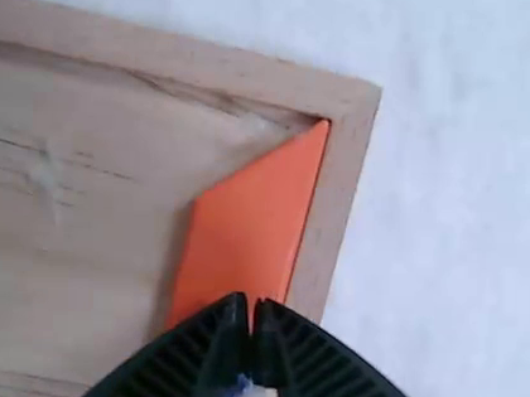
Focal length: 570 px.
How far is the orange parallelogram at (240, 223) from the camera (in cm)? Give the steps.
True span: about 2.4 cm
Opposite edges: (191, 211), (300, 239)
Apparent span = sqrt((300 - 191)^2 + (239 - 211)^2) = 113 px
Distance from the camera = focal length * true span / apparent span = 570 * 2.4 / 113 = 12.1 cm
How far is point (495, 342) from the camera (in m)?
0.141
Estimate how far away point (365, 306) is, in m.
0.136
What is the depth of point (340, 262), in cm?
13.4
